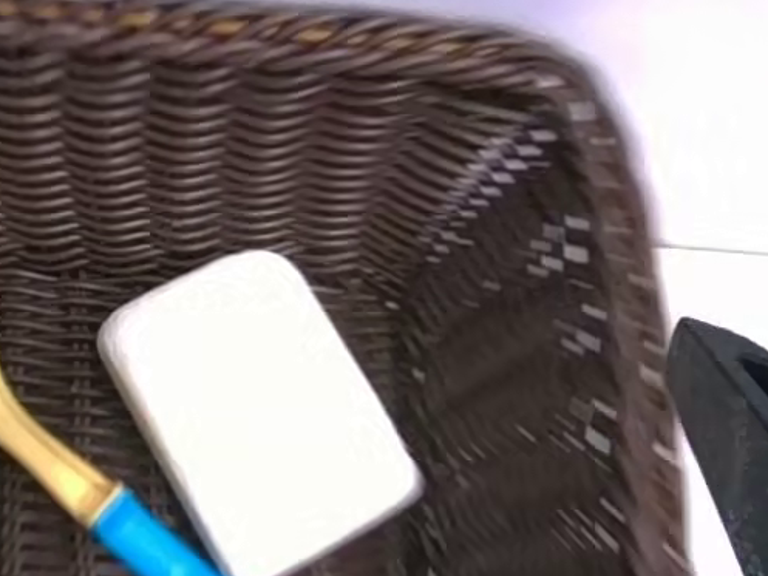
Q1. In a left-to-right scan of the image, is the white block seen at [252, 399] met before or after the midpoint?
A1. before

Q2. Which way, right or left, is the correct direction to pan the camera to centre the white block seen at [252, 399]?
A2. left

